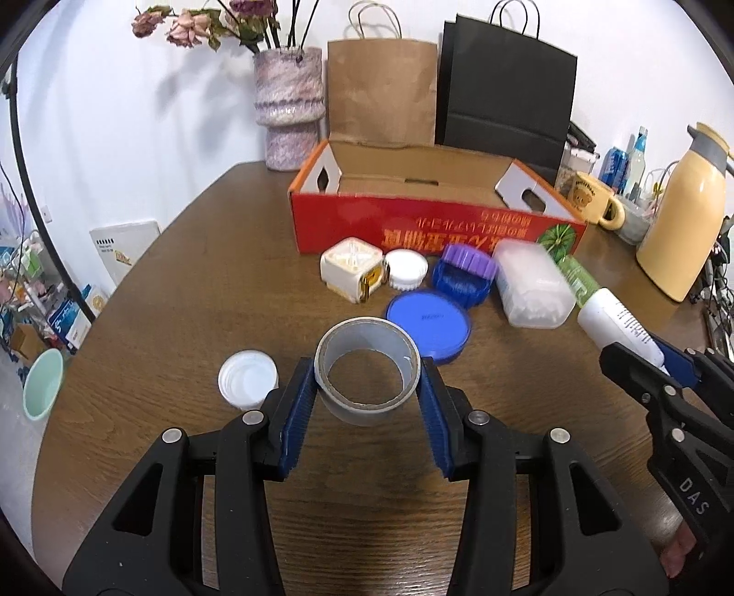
depth reading for the point at 391,330 ... 12.3 cm
Euclidean distance the point at 128,347 to the point at 462,266 ... 31.2 cm
the point at 571,237 distance from lens ... 25.3 cm
estimated depth of the point at 128,347 ... 18.6 cm
